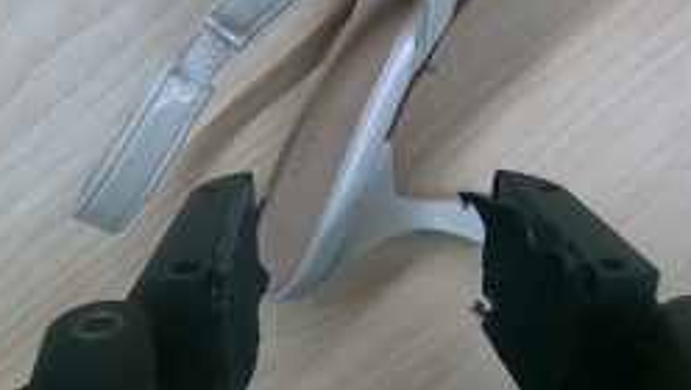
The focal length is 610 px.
[request] Report the depth value at the point at column 580, row 380. Use centimetres.
[reply] 8.3 cm
[request] depth from camera for the point at column 20, row 204
Use centimetres.
[reply] 19.1 cm
[request] Give the depth of the point at column 500, row 4 relative to the camera. Use centimetres.
[reply] 19.1 cm
[request] How far back from the lens is the point at column 427, row 176? Use centimetres.
[reply] 19.1 cm
[request] How far would I have to move to get from the point at column 20, row 204 to the point at column 530, row 171 in a straight line? Use centimetres.
[reply] 16.2 cm
